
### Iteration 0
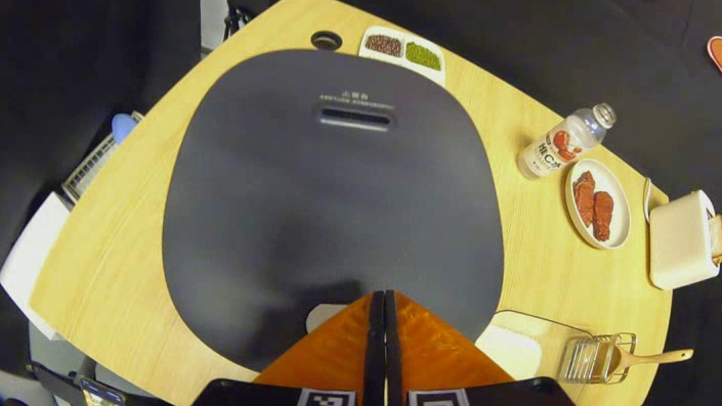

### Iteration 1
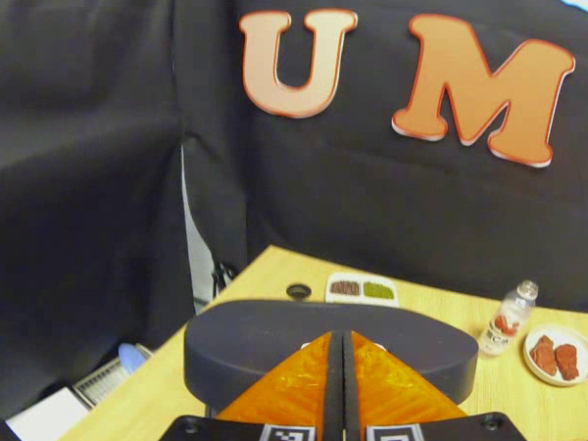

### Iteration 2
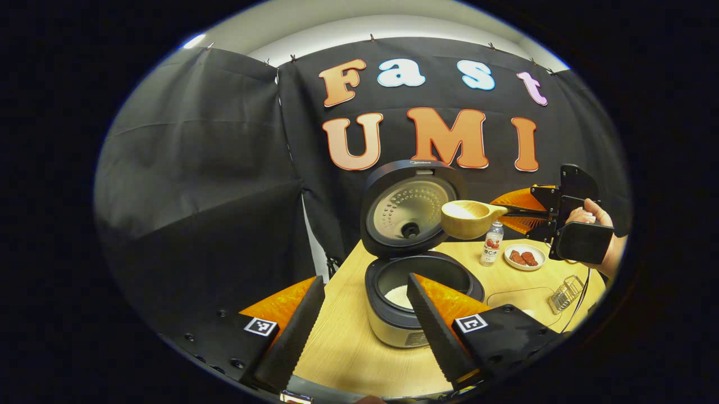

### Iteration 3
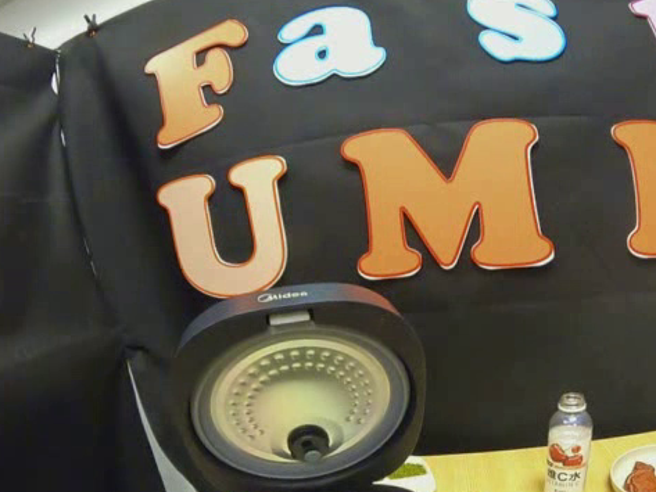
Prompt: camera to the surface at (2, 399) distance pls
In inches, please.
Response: It's 25.0 inches away.

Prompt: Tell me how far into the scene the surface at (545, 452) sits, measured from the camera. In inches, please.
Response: That's 26.3 inches.

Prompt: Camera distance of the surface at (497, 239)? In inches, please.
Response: 29.2 inches, roughly.

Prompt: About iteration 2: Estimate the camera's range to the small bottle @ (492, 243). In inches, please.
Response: It's roughly 19.1 inches from the lens.

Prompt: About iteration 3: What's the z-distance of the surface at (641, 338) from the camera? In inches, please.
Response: Approximately 25.5 inches.

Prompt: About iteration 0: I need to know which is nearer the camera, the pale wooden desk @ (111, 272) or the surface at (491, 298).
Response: Should be the surface at (491, 298).

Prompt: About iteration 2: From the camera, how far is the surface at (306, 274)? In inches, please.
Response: Approximately 42.3 inches.

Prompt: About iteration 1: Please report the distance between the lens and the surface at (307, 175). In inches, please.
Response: The depth is 31.5 inches.

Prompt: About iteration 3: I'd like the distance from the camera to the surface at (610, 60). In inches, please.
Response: I'd estimate 25.1 inches.

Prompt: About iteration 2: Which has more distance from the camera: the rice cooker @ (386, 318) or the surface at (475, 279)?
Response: My answer is the surface at (475, 279).

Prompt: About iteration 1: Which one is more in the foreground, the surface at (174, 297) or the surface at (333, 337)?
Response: The surface at (333, 337) is in front.

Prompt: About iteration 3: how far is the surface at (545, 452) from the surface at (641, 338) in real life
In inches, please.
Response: ~12.0 inches

